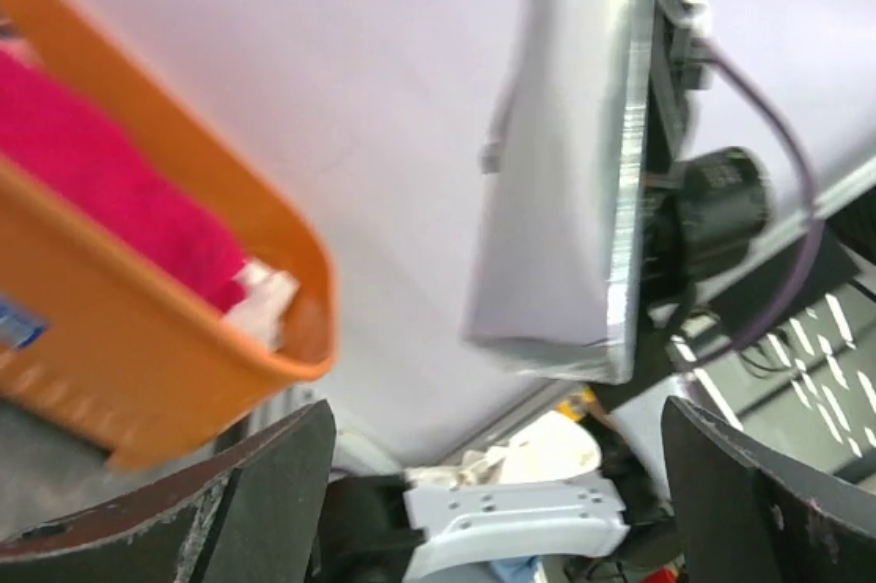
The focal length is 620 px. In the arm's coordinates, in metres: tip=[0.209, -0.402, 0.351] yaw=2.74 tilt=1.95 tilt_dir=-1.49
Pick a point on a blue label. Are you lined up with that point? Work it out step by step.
Blue label: pixel (16, 327)
Going straight down, the gripper lands at: (495, 413)
Error right in the picture ≈ -0.168 m
Error up in the picture ≈ 0.217 m
Picture right, in the arm's axes = (cos(yaw), sin(yaw)) = (cos(2.74), sin(2.74)) = (-0.920, 0.391)
Picture up, in the arm's axes = (-sin(yaw), cos(yaw)) = (-0.391, -0.920)
Move = error right × picture right + error up × picture up = -0.168 × (-0.920, 0.391) + 0.217 × (-0.391, -0.920) = (0.070, -0.265) m
New position = tip + move = (0.209, -0.402) + (0.070, -0.265) = (0.279, -0.667) m
Length of the move = √(0.070² + (-0.265)²) = 0.274 m
Lined up (within 0.02 m)? 0.274 ≥ 0.02, so no
